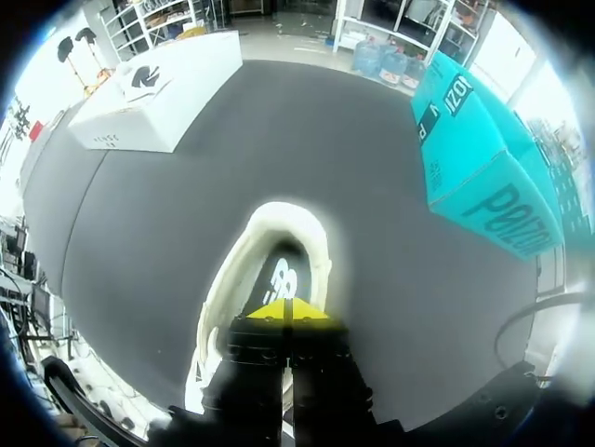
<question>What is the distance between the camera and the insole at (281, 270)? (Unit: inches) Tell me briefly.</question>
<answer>Depth: 5.2 inches.</answer>
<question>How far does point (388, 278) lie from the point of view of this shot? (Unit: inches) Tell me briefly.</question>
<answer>Its depth is about 8.0 inches.</answer>
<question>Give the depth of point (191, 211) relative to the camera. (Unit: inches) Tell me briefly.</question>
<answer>Looks like 8.8 inches.</answer>
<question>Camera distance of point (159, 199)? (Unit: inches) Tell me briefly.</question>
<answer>9.0 inches from the camera.</answer>
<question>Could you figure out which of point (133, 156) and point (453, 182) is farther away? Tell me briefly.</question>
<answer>Probably point (133, 156).</answer>
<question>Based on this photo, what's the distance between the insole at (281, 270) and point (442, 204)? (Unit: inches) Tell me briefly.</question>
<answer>9.3 inches</answer>
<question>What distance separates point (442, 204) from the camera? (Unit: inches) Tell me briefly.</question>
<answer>About 8.2 inches.</answer>
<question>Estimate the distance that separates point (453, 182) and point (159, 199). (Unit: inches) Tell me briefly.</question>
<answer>I'd say 15.2 inches.</answer>
